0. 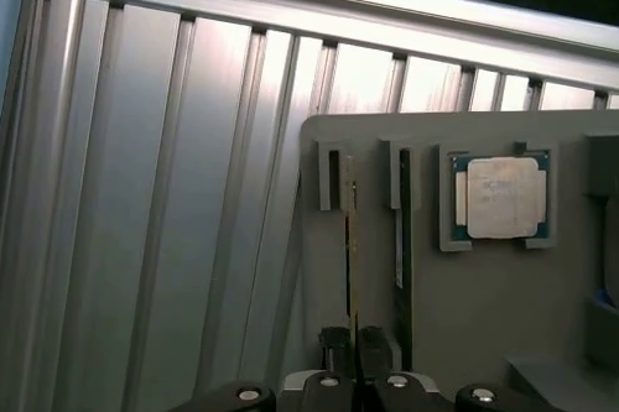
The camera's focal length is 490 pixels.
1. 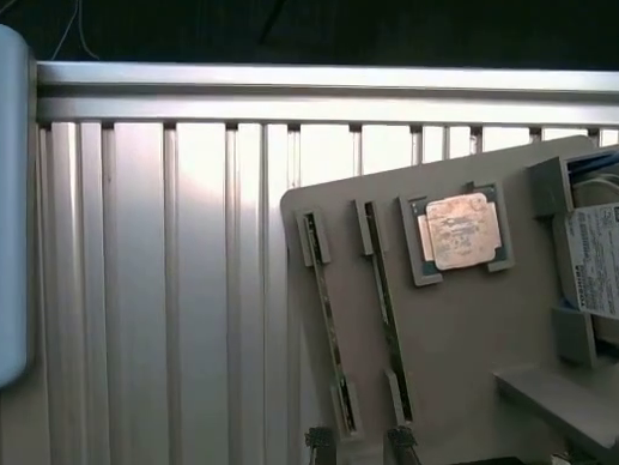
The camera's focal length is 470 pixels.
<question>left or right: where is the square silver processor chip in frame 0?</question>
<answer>right</answer>
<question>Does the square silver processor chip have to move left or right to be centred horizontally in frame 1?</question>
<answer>left</answer>
